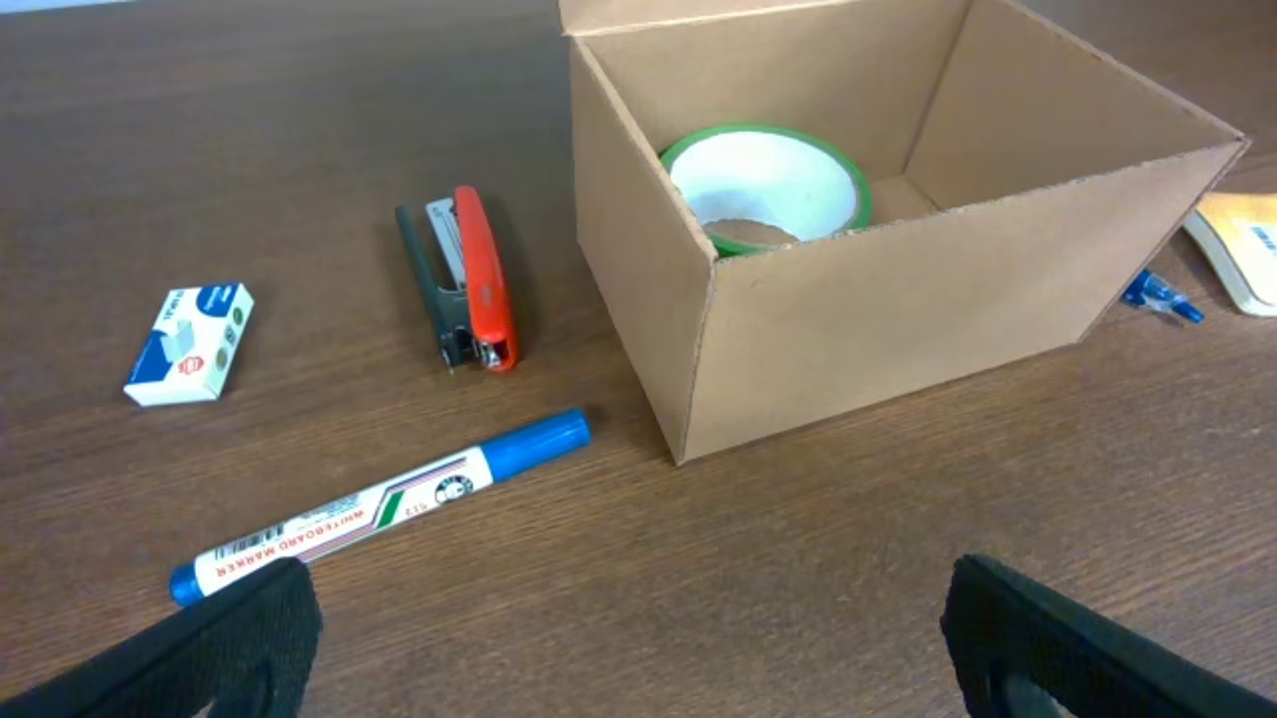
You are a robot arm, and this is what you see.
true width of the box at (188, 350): 0.03 m
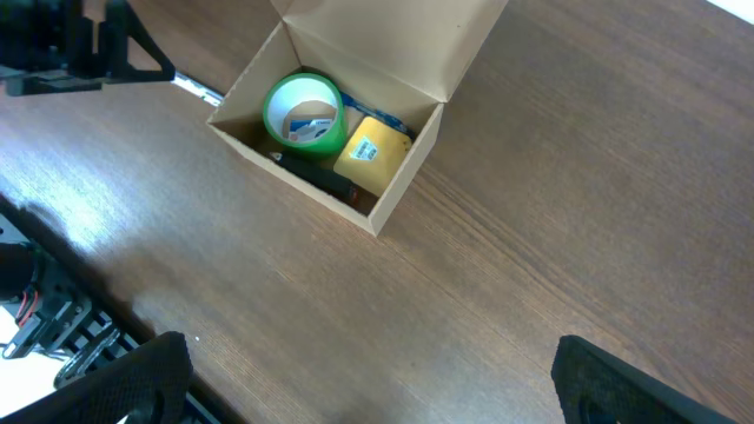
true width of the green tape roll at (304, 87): 0.09 m
